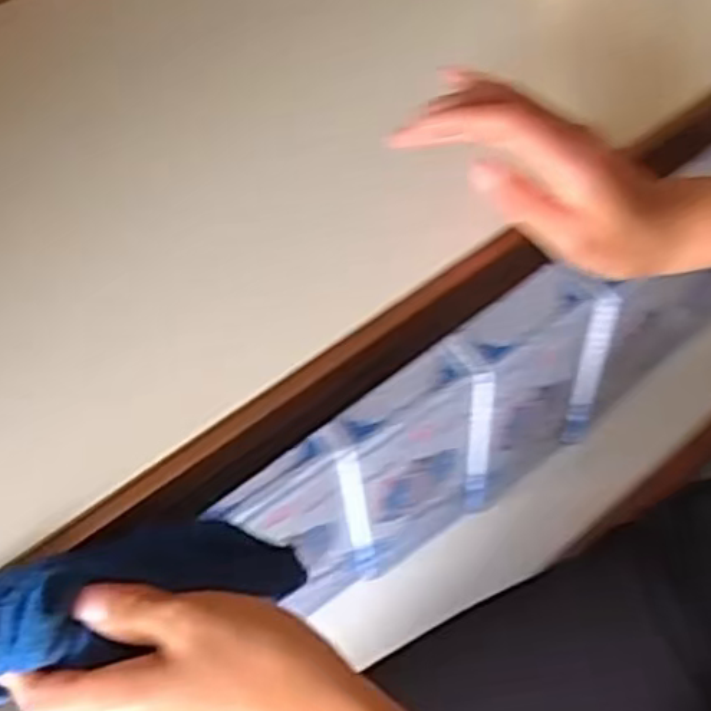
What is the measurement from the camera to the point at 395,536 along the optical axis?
0.812 m

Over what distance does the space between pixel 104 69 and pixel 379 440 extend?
34.2cm

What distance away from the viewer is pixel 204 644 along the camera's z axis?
31.2 cm

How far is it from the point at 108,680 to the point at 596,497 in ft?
2.249

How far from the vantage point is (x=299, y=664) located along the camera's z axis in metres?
0.309

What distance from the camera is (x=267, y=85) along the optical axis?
2.116 feet

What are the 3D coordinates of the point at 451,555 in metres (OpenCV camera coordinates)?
(0.098, 0.193, 0.882)

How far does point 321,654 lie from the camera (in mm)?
314

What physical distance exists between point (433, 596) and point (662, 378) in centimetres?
33.8

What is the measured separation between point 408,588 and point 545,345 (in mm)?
310

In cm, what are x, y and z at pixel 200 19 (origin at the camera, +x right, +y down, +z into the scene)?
(-11.3, -24.8, 59.7)

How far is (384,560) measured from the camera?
856 mm

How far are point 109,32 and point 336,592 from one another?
1.785 ft

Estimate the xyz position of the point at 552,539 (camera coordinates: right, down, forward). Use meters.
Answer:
(0.204, 0.182, 0.899)

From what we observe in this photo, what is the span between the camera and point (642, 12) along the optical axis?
0.617 meters

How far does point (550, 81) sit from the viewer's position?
2.123 feet

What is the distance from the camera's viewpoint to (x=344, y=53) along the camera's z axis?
64.1cm

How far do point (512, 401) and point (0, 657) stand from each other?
0.475m
